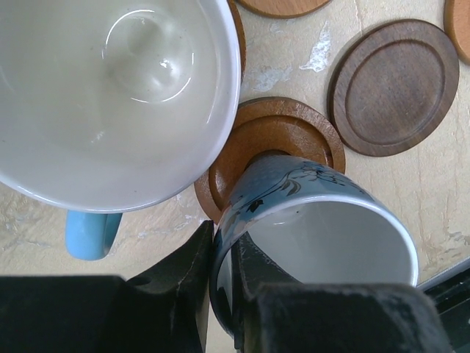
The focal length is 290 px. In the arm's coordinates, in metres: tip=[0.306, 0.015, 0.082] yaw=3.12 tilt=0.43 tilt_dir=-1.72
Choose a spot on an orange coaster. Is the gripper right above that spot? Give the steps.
Orange coaster: pixel (284, 125)
Where the gripper would land: (222, 227)
Gap right in the image ~ 0.042 m
Gap up in the image ~ 0.039 m
Image right, in the arm's axes = (cos(yaw), sin(yaw)) = (cos(3.12), sin(3.12)) = (-1.000, 0.022)
Image up, in the arm's axes = (-sin(yaw), cos(yaw)) = (-0.022, -1.000)
Move = gap right * image right + gap up * image up = 0.042 * (-1.000, 0.022) + 0.039 * (-0.022, -1.000) = (-0.043, -0.038) m
Goal = tip + move = (0.306, 0.015) + (-0.043, -0.038) = (0.263, -0.023) m
Distance to move = sqrt((-0.043)**2 + (-0.038)**2) = 0.057 m
Lined up (within 0.02 m)? 0.057 >= 0.02, so no
